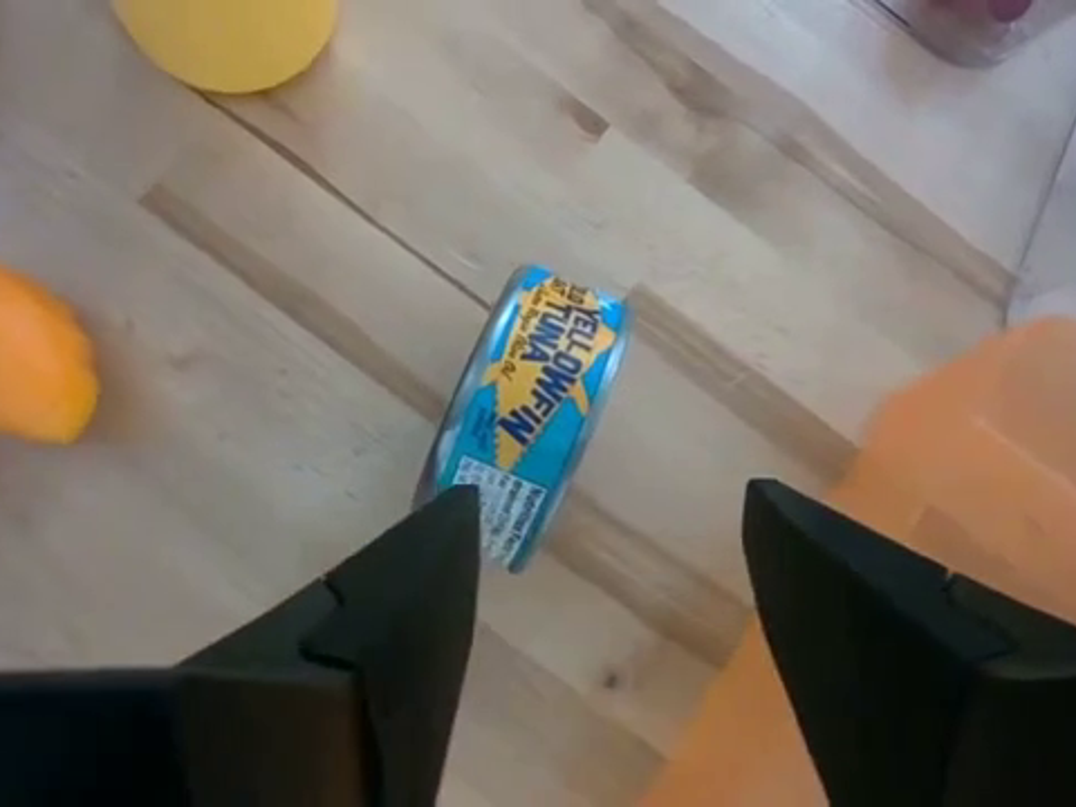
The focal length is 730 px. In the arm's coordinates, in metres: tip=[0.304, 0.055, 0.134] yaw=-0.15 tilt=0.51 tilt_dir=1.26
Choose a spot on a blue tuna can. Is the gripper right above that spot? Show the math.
Blue tuna can: at (527, 415)
Going straight down, the gripper lands at: (551, 510)
Gap right in the image ≈ -0.013 m
Gap up in the image ≈ 0.023 m
Image right, in the arm's axes = (cos(yaw), sin(yaw)) = (cos(-0.15), sin(-0.15)) = (0.989, -0.149)
Image up, in the arm's axes = (-sin(yaw), cos(yaw)) = (0.149, 0.989)
Move = gap right * image right + gap up * image up = -0.013 * (0.989, -0.149) + 0.023 * (0.149, 0.989) = (-0.009, 0.025) m
New position = tip + move = (0.304, 0.055) + (-0.009, 0.025) = (0.295, 0.080) m
Distance to move = sqrt((-0.009)^2 + 0.025^2) = 0.027 m
Lined up (within 0.02 m)? 0.027 >= 0.02, so no
